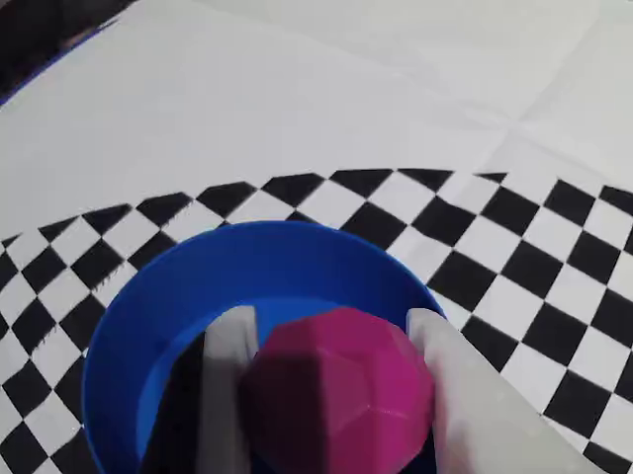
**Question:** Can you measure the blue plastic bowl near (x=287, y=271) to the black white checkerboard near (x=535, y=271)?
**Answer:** 0.091 m

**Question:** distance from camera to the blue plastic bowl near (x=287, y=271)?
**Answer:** 0.177 m

